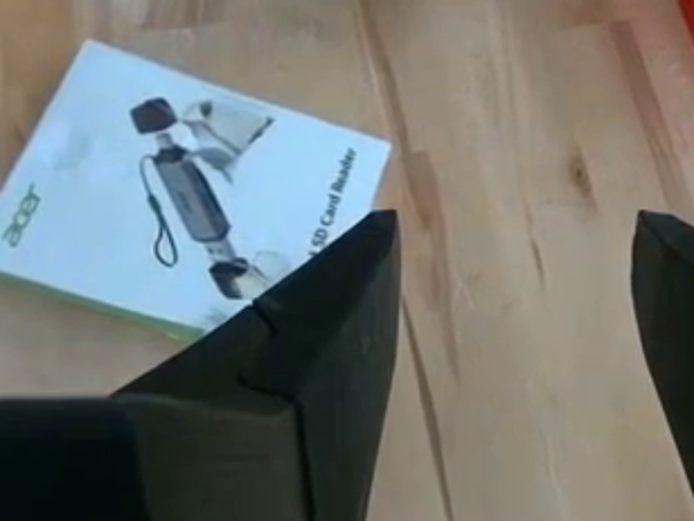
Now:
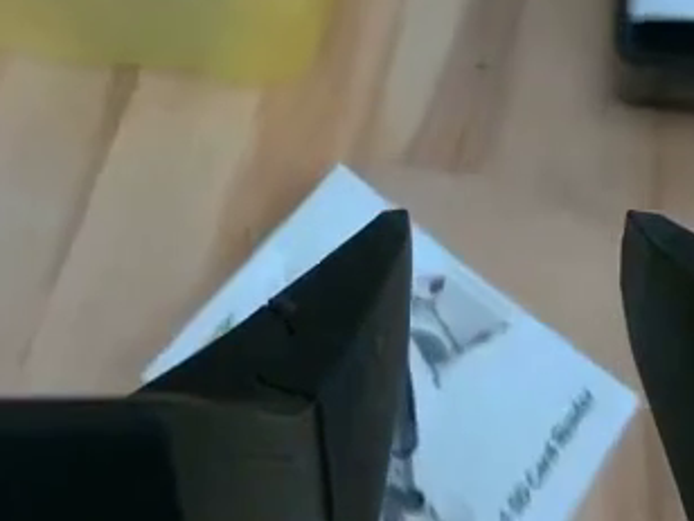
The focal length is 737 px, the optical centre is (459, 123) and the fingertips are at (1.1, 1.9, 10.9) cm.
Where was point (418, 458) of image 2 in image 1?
[232, 234]
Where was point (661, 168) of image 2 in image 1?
out of view
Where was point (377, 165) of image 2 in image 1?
[122, 33]
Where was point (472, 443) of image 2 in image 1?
[269, 211]
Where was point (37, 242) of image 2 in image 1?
out of view
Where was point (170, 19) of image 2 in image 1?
out of view
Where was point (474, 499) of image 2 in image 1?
[285, 250]
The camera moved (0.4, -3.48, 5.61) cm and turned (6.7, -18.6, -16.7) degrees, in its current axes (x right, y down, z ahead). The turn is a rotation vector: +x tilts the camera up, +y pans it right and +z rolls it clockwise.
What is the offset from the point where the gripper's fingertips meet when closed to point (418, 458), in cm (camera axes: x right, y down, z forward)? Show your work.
Match in image 1: (232, 234)
Lens distortion: small
With the camera's turn undone = (232, 234) rotated by (-6.7, 18.6, 16.7) degrees = (439, 281)
Disparity in y = 281 - 458 = -177 px
Pixels from centre = 281 - 123 = 158 px
Depth = (focal length × move down - pixels from centre × move ahead) / disparity = (737 × (-3.48) - 158 × 5.61) / (-177) = (-2564.76 - 886.38) / (-177) = -3451.14 / (-177) = 19.5 cm
Right of the camera = (x - centre x) × depth / focal length = (418 - 459) × 19.5 / 737 = -1.1 cm
Down from the camera = (y - centre y) × depth / focal length = (458 - 123) × 19.5 / 737 = 8.9 cm
From the fingertips = (right, down, depth) - fingertips = (-1.1, 8.9, 19.5) - (1.1, 1.9, 10.9) = (-2.2, 7.0, 8.6) cm
If I closed now, would that point be between the fingertips? no
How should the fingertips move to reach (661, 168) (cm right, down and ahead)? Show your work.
Match in image 1: out of view, so can't triangulate
Depth by eye ≈ 25.6 cm
Right of the camera = (x - centre x) × depth / focal length = (661 - 459) × 25.6 / 737 = 7.0 cm
Down from the camera = (y - centre y) × depth / focal length = (168 - 123) × 25.6 / 737 = 1.6 cm
From the fingertips = (right, down, depth) - fingertips = (7.0, 1.6, 25.6) - (1.1, 1.9, 10.9) = (5.9, -0.3, 14.7) cm
If I closed now, would that point be between the fingertips? no
